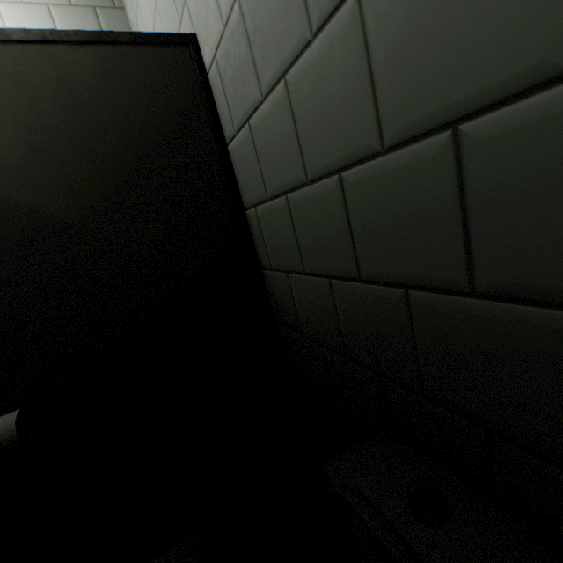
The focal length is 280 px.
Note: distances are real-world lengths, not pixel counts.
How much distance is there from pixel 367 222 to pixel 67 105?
0.96m

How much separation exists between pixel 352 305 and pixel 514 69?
0.51 metres

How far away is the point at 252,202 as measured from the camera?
107 cm

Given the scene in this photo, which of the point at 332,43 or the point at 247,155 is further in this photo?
the point at 247,155

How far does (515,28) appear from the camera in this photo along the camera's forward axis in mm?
301

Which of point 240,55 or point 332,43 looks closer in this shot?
point 332,43

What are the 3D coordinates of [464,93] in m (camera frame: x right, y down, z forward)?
(0.23, -0.24, 0.36)

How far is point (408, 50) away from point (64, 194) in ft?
3.18

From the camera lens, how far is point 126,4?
5.90ft

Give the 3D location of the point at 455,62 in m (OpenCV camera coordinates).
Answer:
(0.22, -0.28, 0.36)

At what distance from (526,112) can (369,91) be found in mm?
247

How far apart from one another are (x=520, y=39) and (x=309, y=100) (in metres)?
0.39

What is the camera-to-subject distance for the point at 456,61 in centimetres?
36

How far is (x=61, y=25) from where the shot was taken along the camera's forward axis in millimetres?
1729

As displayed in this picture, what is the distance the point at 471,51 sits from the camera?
34 cm

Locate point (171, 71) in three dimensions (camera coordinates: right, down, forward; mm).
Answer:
(-379, -719, 965)

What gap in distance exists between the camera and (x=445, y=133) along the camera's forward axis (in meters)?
0.40

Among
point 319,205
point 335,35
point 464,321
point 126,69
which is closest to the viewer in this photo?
point 464,321

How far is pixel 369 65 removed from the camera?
0.46 meters

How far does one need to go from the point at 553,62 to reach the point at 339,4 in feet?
1.18

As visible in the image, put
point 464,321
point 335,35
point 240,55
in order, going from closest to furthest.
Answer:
point 464,321 → point 335,35 → point 240,55

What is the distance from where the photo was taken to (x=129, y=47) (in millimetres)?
907

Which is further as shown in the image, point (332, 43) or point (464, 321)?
point (332, 43)
